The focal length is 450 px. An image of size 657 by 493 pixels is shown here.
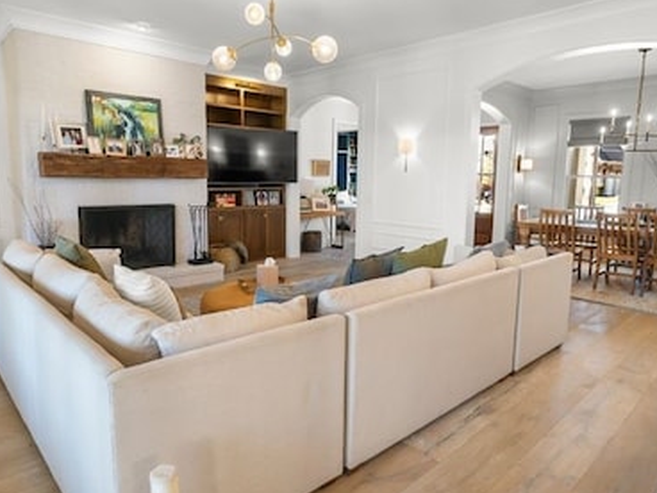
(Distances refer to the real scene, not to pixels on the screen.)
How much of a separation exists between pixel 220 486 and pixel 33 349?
108 cm

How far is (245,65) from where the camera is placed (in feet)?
20.4

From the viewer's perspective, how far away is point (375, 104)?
226 inches

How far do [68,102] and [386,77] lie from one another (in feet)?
11.8

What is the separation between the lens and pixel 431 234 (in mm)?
5488

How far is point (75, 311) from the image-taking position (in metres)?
1.92

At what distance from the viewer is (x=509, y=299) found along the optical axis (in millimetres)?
2891

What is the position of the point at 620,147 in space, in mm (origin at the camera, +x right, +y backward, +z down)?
(4656, -7269, -1601)

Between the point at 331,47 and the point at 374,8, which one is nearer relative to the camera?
the point at 331,47

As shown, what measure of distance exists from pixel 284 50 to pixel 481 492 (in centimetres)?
280

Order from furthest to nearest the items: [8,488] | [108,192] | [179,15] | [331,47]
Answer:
[108,192], [179,15], [331,47], [8,488]

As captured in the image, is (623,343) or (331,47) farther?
(623,343)

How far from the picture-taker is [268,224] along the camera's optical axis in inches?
275

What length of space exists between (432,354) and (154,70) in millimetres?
4584

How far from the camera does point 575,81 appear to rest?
715 cm

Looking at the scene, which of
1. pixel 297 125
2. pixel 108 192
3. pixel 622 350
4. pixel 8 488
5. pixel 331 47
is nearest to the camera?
pixel 8 488

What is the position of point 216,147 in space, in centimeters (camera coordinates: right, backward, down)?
(-153, -612, -136)

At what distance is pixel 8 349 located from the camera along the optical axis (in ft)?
8.26

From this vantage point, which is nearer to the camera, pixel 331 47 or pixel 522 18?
pixel 331 47

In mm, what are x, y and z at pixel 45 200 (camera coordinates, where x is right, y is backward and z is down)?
(-2916, -4612, -479)

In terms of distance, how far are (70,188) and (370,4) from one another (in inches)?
140

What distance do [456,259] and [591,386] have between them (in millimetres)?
1222

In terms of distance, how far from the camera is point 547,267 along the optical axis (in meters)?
3.22
